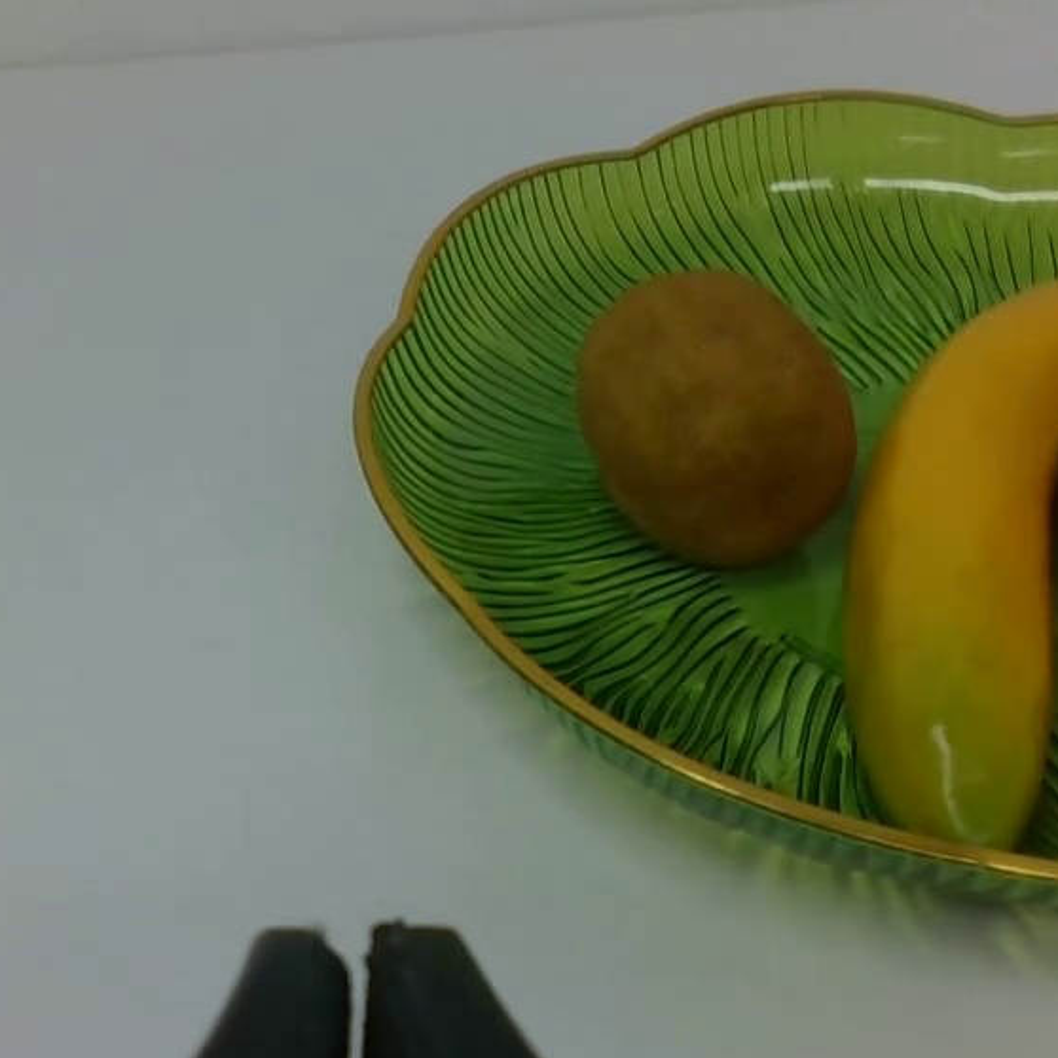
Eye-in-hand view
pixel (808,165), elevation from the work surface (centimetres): 4
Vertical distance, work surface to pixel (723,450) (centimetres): 4
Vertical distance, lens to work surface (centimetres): 24
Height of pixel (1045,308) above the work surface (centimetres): 4
